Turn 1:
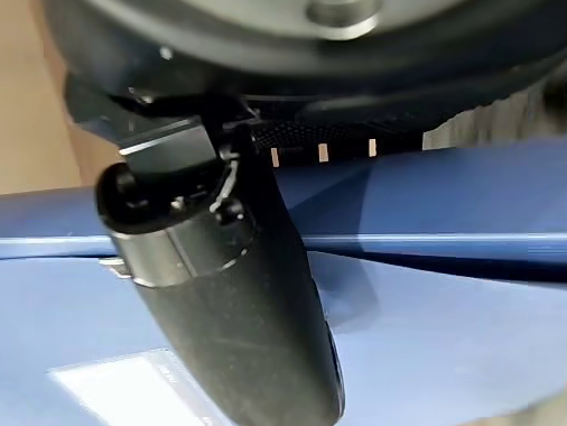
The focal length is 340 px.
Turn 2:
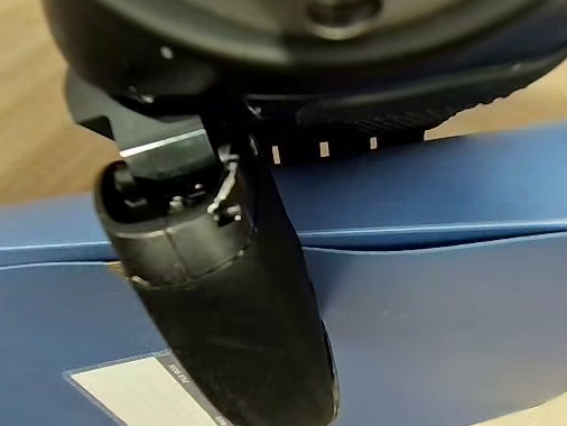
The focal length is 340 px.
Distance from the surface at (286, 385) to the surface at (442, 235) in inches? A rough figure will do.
2 in
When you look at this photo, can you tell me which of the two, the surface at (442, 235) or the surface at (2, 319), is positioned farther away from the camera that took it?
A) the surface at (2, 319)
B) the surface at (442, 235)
A)
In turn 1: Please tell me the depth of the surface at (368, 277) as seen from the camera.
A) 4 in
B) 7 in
A)
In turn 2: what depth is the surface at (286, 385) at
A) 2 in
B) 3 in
B)
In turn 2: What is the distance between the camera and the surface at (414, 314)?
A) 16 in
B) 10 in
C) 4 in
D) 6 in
C)
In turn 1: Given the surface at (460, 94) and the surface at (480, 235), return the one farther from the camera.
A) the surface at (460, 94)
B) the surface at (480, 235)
B)
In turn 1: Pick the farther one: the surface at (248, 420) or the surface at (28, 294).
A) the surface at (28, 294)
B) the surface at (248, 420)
A)
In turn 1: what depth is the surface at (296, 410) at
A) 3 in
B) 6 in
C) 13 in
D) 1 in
A)
